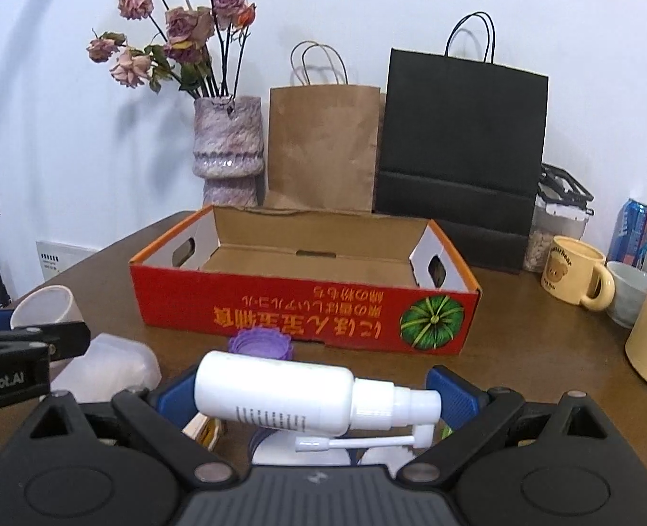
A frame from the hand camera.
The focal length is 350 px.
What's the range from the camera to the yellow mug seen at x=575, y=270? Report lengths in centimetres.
41.9 centimetres.
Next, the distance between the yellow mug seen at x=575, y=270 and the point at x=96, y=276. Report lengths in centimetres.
69.0 centimetres.
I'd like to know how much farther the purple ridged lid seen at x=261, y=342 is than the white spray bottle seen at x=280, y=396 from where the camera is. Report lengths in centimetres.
18.2 centimetres.
